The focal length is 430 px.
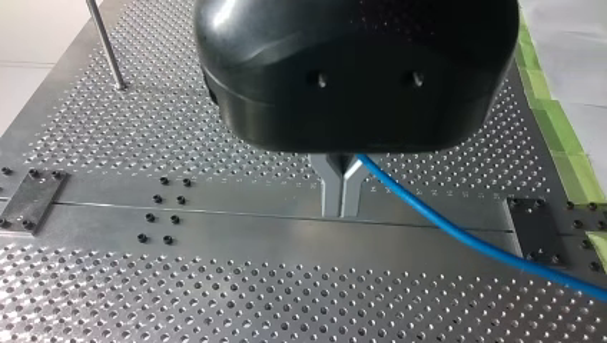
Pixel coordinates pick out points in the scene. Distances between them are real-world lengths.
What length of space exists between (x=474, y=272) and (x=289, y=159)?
0.278m

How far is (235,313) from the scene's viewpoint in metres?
0.460

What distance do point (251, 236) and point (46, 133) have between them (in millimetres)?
355

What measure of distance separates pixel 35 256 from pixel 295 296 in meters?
0.302

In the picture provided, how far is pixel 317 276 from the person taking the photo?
49.0 centimetres

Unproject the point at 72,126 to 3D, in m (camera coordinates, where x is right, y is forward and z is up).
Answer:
(-0.347, 0.642, 0.086)

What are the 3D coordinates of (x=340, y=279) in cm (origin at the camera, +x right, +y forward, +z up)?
(3.6, 49.0, -10.7)

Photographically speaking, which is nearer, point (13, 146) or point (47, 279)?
point (47, 279)

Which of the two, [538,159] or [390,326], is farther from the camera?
[538,159]

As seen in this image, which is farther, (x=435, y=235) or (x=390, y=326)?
(x=435, y=235)

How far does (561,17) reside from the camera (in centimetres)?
88.7

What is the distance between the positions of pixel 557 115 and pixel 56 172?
73.4cm

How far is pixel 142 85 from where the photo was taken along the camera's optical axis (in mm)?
708

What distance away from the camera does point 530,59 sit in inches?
30.71

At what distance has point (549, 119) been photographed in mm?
674

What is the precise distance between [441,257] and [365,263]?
0.090 metres

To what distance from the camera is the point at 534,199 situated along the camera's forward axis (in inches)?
22.16

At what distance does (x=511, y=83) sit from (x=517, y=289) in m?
0.393

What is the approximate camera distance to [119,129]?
0.640 m

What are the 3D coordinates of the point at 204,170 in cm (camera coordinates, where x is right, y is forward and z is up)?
(-14.2, 59.2, 1.9)

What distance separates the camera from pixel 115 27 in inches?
32.19

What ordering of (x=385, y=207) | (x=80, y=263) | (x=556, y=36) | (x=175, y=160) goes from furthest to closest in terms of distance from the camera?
1. (x=556, y=36)
2. (x=175, y=160)
3. (x=385, y=207)
4. (x=80, y=263)

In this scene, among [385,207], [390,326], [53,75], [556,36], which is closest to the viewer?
[390,326]
